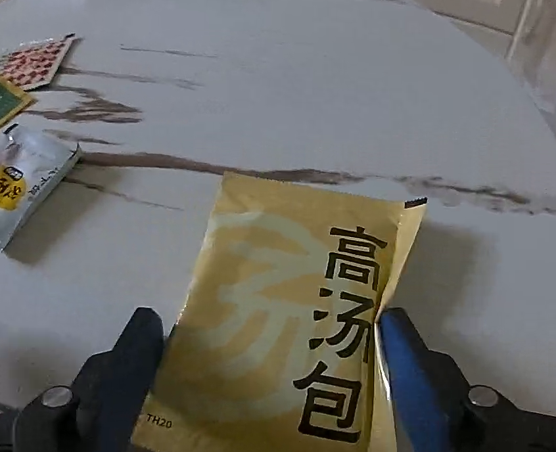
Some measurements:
Prompt: What depth would a depth sensor at the camera report for point (360, 106)?
A. 194 millimetres B. 1279 millimetres C. 682 millimetres D. 364 millimetres
Response: A.

Prompt: I want to know how far point (235, 243) is from point (250, 347).
A. 35 millimetres B. 20 millimetres C. 12 millimetres
Response: A.

Prompt: Along the viewing direction, how far away is point (206, 56)?
A. 953 millimetres B. 219 millimetres C. 584 millimetres D. 358 millimetres
Response: B.

Prompt: what is distance between point (116, 419) and point (360, 106)
A. 118 millimetres B. 253 millimetres C. 173 millimetres
Response: C.

